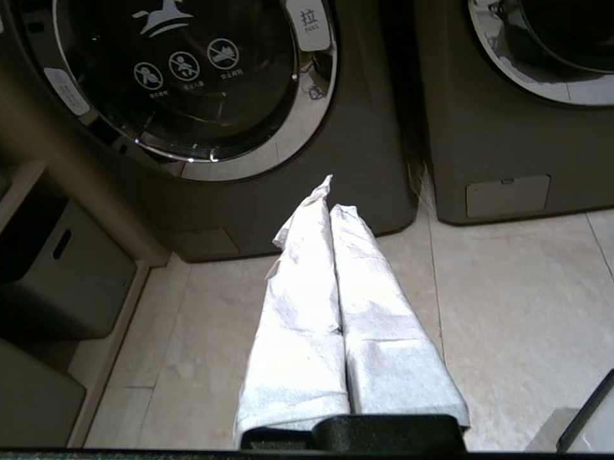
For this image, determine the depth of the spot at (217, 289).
~116 centimetres.
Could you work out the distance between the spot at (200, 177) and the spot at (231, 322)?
~40 centimetres.
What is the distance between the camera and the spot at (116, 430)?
~98 centimetres.
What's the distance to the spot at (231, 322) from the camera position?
~107 centimetres.
